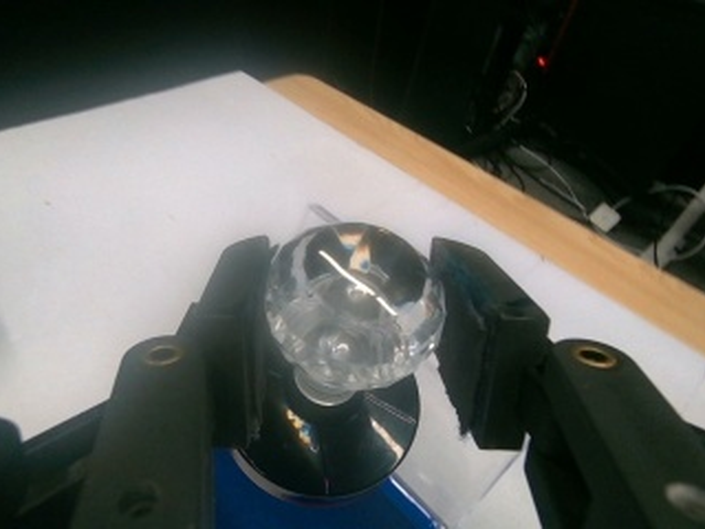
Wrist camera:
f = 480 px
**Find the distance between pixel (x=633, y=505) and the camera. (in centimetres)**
around 5.0 centimetres

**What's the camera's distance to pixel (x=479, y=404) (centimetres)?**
around 8.4 centimetres

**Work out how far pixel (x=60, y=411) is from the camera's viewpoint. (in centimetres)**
around 23.0 centimetres

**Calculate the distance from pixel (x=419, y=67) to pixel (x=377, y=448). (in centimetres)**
around 143.9 centimetres

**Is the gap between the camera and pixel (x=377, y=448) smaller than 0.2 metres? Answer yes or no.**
yes

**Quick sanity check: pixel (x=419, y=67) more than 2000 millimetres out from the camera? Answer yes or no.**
no

